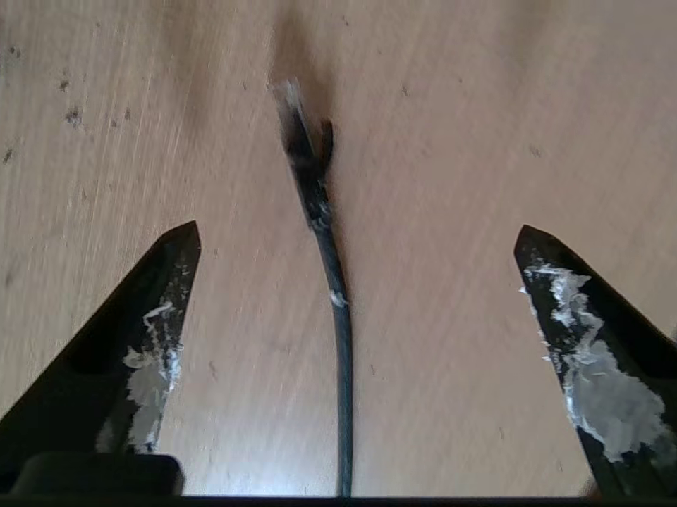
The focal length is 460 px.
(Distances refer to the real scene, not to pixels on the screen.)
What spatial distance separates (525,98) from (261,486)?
18.8 centimetres

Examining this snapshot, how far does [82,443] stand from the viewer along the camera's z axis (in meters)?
0.06

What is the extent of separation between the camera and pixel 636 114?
0.17 meters

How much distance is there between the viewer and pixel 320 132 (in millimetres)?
150

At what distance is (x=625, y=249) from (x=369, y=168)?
113 mm

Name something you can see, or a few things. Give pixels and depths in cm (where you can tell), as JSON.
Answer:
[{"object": "desk", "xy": [503, 141], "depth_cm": 16.5}, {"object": "ethernet cable", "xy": [333, 296]}]

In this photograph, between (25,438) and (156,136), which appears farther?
(156,136)

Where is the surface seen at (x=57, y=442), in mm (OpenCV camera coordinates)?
(-40, 27, 62)

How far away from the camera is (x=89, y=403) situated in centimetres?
6.9

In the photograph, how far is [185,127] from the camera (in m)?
0.14

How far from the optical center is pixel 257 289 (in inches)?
6.51

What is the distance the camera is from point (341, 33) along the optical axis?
144 mm

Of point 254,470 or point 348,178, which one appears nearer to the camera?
point 348,178

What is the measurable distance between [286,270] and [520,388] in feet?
0.38

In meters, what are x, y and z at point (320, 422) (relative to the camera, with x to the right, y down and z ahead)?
(-0.008, 0.071, 0.188)

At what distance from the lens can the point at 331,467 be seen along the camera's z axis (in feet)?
0.64

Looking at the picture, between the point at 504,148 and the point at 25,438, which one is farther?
the point at 504,148

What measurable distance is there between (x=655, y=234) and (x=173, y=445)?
213mm
